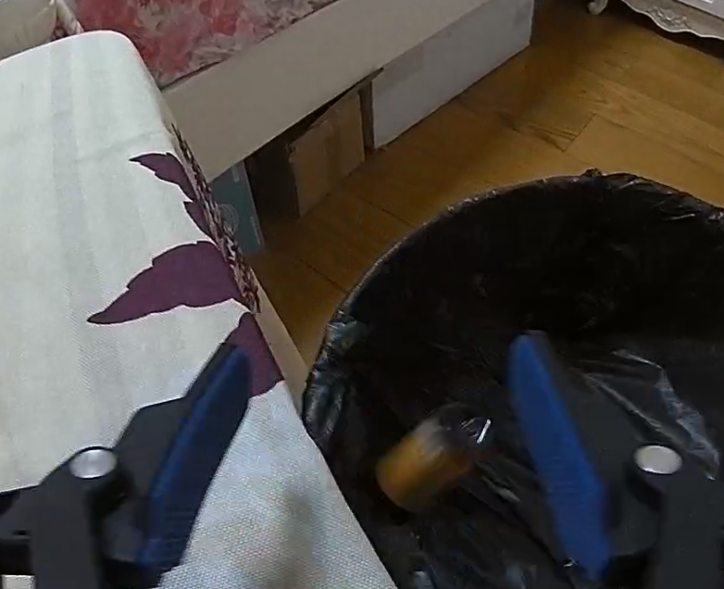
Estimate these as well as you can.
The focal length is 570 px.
**Question:** What's the extra depth of pixel 453,69 beyond pixel 88,295, in centimeters?
**Answer:** That's about 101.6 centimeters.

**Question:** how far away is the floral-cloth desk at pixel 2,236 from the camera in this shot
In centimeters, please.
**Answer:** Maybe 18.5 centimeters.

**Question:** Between pixel 687,47 and pixel 455,121, which is nearer the lens?
**Answer:** Pixel 455,121 is closer to the camera.

